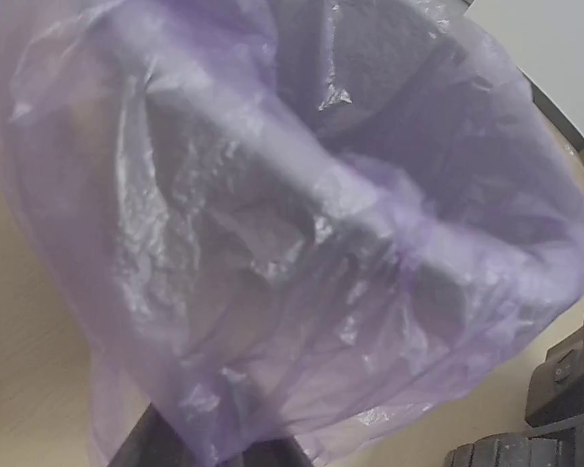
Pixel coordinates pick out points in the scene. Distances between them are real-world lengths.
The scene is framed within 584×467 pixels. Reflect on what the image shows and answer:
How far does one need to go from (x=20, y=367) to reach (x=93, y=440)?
70 mm

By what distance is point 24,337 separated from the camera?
195 mm

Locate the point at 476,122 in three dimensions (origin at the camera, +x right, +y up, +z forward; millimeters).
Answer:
(105, 58, 185)

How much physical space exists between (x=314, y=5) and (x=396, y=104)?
78 mm

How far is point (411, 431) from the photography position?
328 millimetres

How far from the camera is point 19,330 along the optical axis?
195 millimetres

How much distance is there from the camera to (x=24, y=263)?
0.216 metres

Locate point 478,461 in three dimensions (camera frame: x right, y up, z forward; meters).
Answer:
(0.159, -0.186, 0.256)

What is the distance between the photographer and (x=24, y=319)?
7.85 inches

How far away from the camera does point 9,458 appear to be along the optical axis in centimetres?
15.5

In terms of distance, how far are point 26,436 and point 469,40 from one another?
36.8cm

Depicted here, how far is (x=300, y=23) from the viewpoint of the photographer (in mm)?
192

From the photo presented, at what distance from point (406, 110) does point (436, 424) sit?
0.318m

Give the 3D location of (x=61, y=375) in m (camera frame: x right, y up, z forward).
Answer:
(-0.150, -0.102, 0.198)

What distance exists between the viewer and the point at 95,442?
0.625 feet

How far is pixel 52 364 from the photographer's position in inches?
7.80
